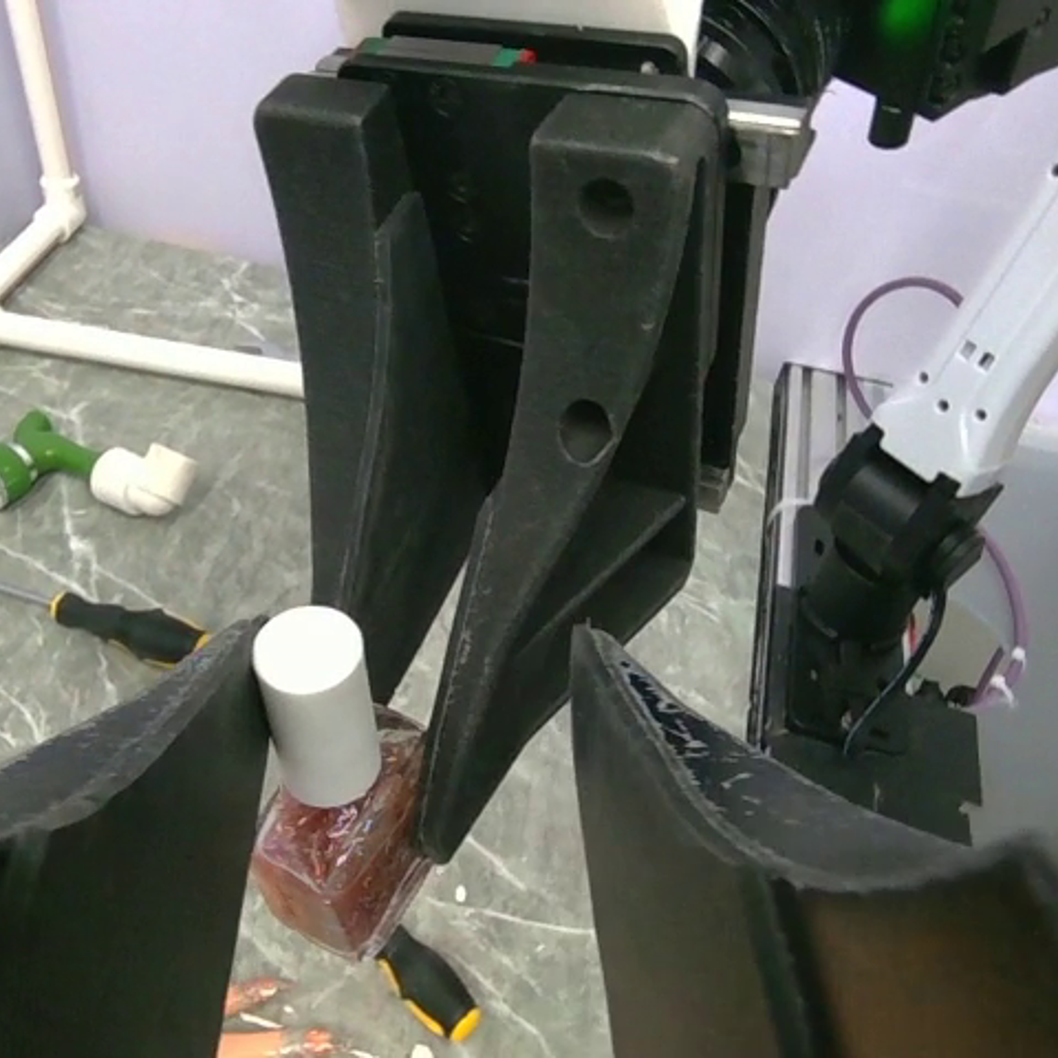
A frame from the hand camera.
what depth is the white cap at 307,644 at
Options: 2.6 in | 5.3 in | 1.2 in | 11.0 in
5.3 in
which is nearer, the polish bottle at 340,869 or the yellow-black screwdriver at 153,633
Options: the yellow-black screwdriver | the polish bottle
the polish bottle
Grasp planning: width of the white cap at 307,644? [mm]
14 mm
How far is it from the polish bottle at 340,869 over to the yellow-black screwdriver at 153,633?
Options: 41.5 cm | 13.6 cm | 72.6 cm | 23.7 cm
41.5 cm
